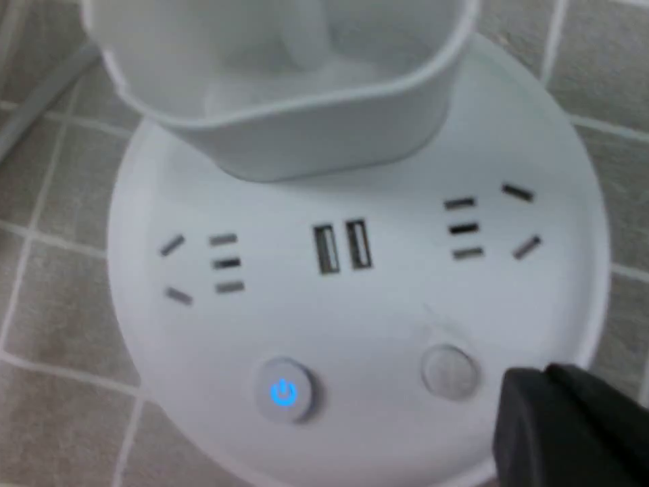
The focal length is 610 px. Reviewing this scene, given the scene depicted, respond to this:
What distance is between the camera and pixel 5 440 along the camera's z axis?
195 mm

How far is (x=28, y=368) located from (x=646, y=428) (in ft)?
0.593

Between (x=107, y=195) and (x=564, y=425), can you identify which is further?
(x=107, y=195)

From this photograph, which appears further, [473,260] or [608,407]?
[473,260]

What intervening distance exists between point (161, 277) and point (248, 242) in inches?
1.00

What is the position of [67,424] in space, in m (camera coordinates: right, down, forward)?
(-0.081, 0.057, 0.194)

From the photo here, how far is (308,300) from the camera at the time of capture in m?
0.158

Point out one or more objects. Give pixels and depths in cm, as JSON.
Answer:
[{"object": "blue-lit power button", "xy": [284, 393], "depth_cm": 15.6}, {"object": "plain round button", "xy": [449, 370], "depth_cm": 15.2}]

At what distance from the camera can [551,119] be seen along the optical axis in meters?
0.158

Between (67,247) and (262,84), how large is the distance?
0.087 meters

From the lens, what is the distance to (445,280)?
0.155 m

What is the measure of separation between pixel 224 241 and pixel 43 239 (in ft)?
0.240

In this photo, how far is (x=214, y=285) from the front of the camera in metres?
0.162

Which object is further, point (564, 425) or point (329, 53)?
point (329, 53)

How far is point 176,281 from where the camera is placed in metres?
0.163

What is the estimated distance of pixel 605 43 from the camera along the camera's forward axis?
0.609 ft

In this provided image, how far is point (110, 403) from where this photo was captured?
0.633 feet

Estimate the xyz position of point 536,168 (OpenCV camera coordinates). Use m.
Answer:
(0.053, -0.019, 0.155)
